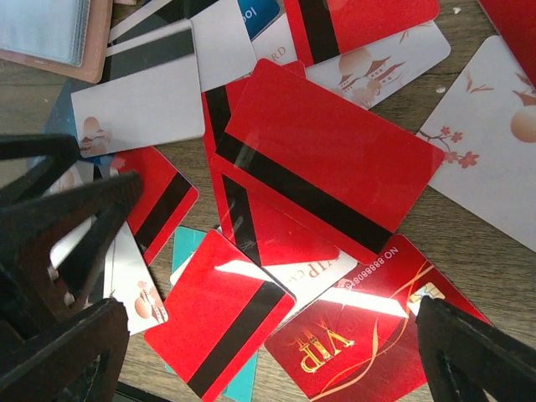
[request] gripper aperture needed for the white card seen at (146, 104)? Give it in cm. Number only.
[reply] 5.5
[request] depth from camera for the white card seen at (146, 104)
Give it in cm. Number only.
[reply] 16.7
